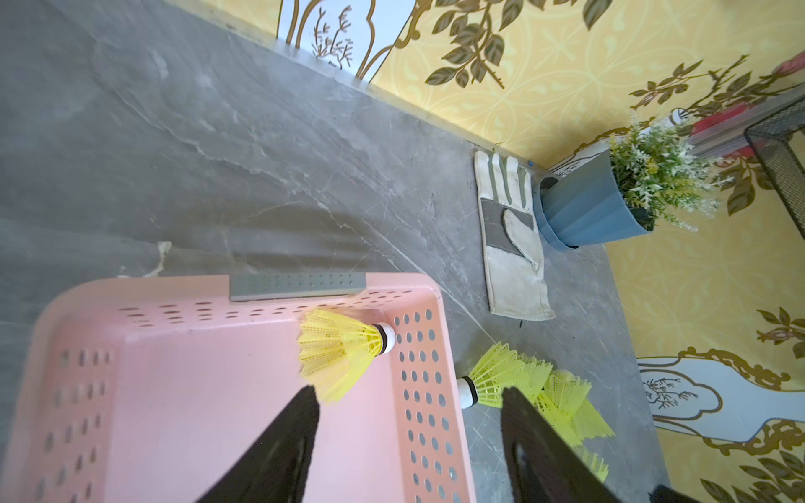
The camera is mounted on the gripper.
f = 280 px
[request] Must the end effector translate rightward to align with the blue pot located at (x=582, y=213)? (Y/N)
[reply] Y
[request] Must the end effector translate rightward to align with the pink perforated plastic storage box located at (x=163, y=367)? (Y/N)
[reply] N
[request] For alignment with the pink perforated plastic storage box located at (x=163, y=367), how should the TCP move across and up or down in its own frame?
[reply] left by 16 cm, then down by 6 cm
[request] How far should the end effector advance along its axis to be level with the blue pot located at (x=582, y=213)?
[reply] 35 cm
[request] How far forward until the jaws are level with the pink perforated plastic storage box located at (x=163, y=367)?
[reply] 7 cm
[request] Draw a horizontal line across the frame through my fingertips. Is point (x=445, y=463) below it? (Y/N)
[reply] Y
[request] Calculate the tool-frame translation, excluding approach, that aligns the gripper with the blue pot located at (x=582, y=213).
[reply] right by 28 cm, then down by 7 cm
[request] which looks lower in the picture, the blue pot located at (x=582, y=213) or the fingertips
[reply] the fingertips
